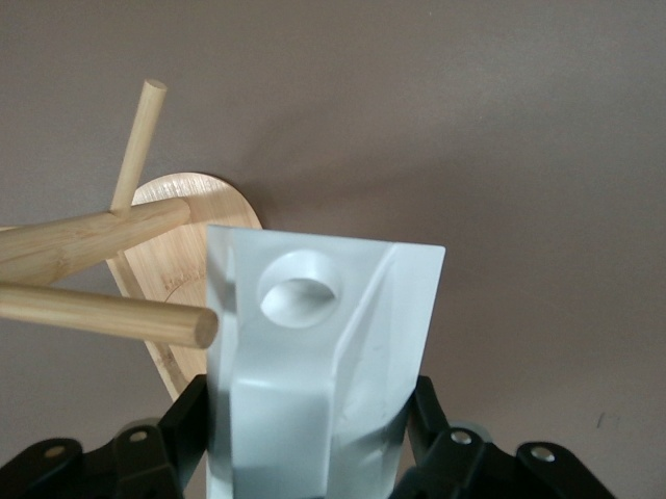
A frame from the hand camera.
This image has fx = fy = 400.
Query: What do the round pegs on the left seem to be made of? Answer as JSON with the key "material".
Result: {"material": "wood"}
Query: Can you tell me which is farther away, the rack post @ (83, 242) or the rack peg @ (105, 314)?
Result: the rack post
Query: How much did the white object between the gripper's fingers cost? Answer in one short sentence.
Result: The photo doesn't show what the white object cost, so I can't tell.
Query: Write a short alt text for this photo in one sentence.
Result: A black gripper's fingers on either side of a white angular object, next to a wooden stand with round pegs.
